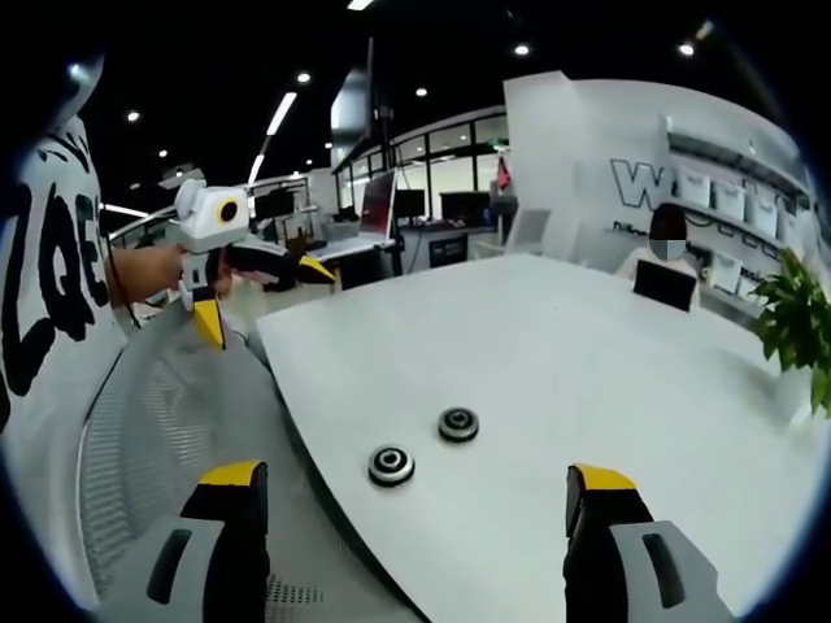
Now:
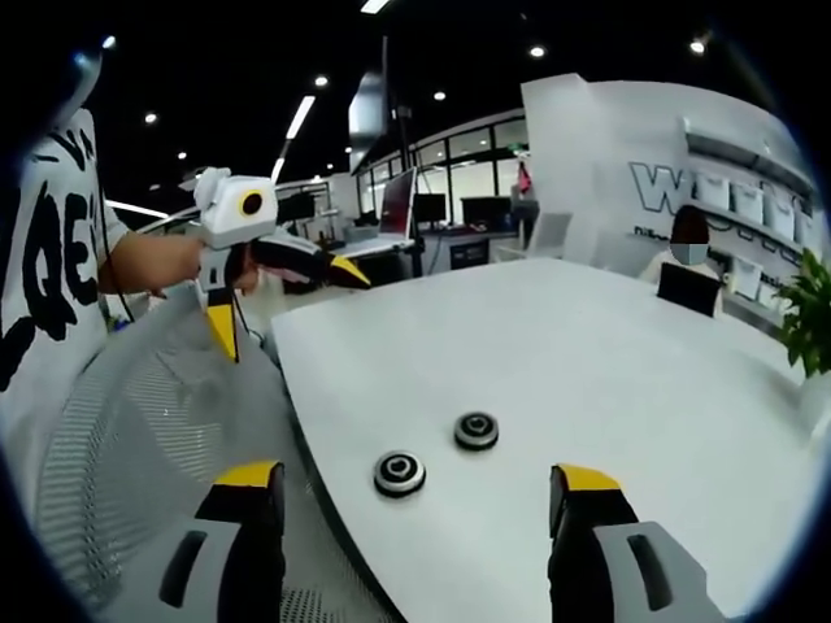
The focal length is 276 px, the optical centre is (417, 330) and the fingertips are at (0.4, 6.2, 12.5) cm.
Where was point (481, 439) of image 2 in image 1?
[462, 432]
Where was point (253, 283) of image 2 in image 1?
[227, 288]
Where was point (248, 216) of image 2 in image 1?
[225, 222]
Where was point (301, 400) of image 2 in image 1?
[292, 399]
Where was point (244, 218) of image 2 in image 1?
[221, 225]
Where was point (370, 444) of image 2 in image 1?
[360, 438]
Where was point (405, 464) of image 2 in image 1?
[396, 456]
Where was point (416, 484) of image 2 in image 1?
[406, 474]
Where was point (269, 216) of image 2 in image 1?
[243, 222]
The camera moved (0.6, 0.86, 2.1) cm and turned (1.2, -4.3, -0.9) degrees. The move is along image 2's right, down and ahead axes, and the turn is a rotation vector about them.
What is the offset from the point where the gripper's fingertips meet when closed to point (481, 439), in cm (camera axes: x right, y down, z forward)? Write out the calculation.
In image 1: (462, 432)
Lens distortion: small
Without the rotation = (462, 432) rotated by (-1.2, 4.3, 0.9) degrees = (482, 441)
Parallax in y = 441 − 439 = 2 px, too small to triangulate
Depth by eye ≈ 23.1 cm
Right of the camera ≈ 5.7 cm
Down from the camera ≈ 9.8 cm
Offset = (right, down, depth) − fingertips = (5.7, 9.8, 23.1) − (0.4, 6.2, 12.5) = (5.3, 3.6, 10.6) cm
Would the fingertips close on that exact spot? no
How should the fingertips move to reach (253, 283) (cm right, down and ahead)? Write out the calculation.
In image 1: (227, 288)
Lens distortion: too large to triangulate
Depth by eye ≈ 27.1 cm
Right of the camera ≈ -18.7 cm
Down from the camera ≈ -5.4 cm
Offset = (right, down, depth) − fingertips = (-18.7, -5.4, 27.1) − (0.4, 6.2, 12.5) = (-19.1, -11.6, 14.6) cm
Would the fingertips close on that exact spot? no
